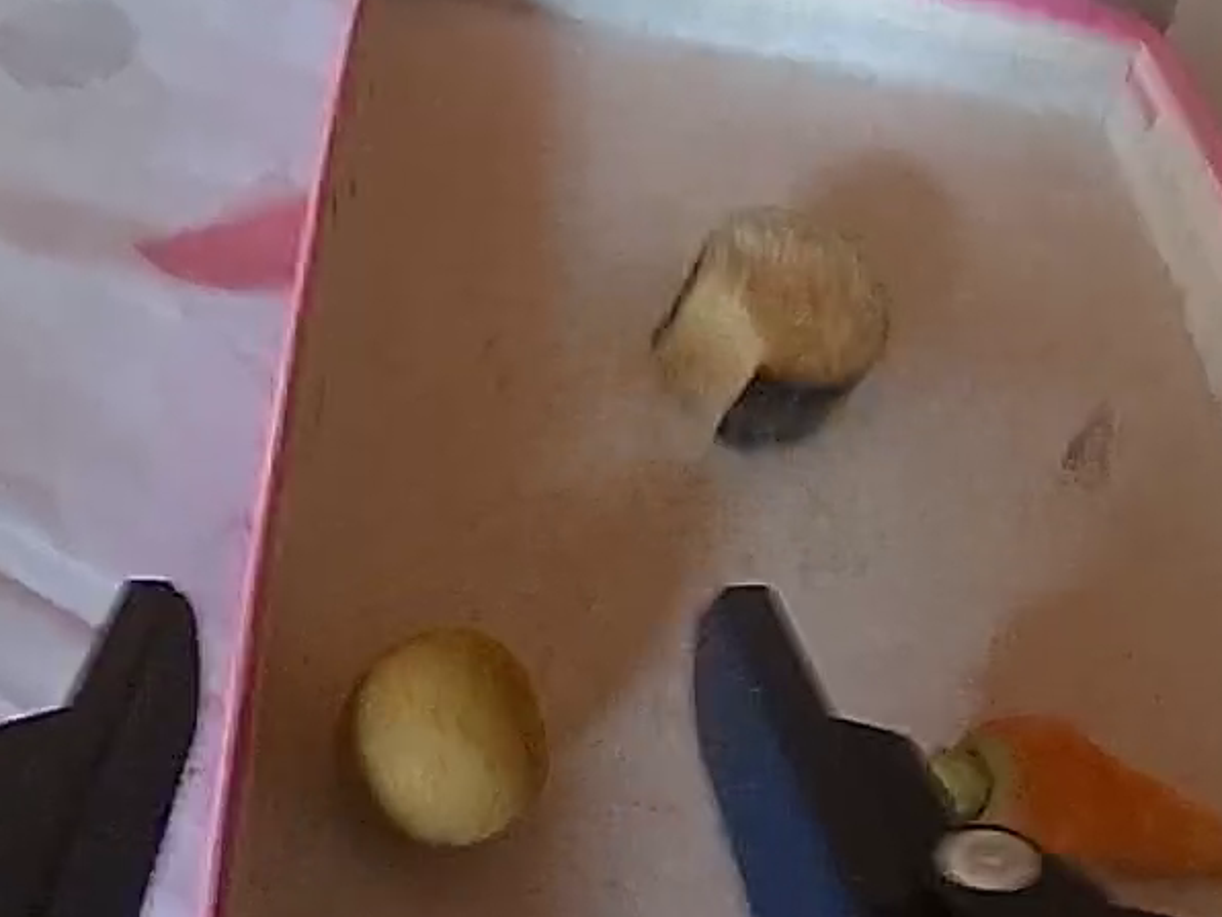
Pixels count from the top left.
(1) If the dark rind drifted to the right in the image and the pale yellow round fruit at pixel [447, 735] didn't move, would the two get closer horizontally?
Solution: no
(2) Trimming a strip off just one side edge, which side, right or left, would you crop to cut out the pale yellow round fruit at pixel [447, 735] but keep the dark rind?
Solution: left
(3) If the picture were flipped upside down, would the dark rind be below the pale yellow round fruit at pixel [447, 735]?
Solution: yes
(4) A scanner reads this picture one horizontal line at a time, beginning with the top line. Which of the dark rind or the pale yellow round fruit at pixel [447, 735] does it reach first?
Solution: the dark rind
